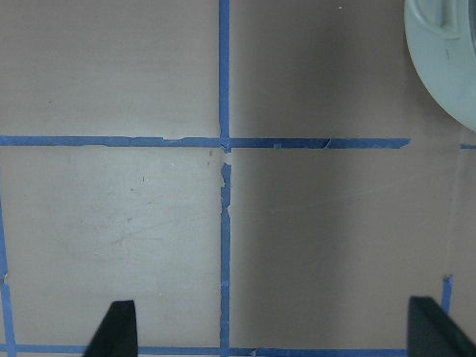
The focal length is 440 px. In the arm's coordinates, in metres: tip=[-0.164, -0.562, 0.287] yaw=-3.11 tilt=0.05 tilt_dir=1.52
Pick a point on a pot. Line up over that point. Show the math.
Pot: pixel (447, 61)
Where the gripper would land: (249, 159)
Offset right in the image ≈ 0.147 m
Offset up in the image ≈ 0.090 m
Image right, in the arm's axes = (cos(yaw), sin(yaw)) = (cos(-3.11), sin(-3.11)) = (-1.000, -0.032)
Image up, in the arm's axes = (-sin(yaw), cos(yaw)) = (0.032, -1.000)
Move = offset right * image right + offset up * image up = 0.147 * (-1.000, -0.032) + 0.090 * (0.032, -1.000) = (-0.144, -0.095) m
Goal = tip + move = (-0.164, -0.562) + (-0.144, -0.095) = (-0.308, -0.657) m
Distance to move = sqrt((-0.144)^2 + (-0.095)^2) = 0.173 m
Lined up to begin with (within 0.02 m)? 0.173 >= 0.02, so no
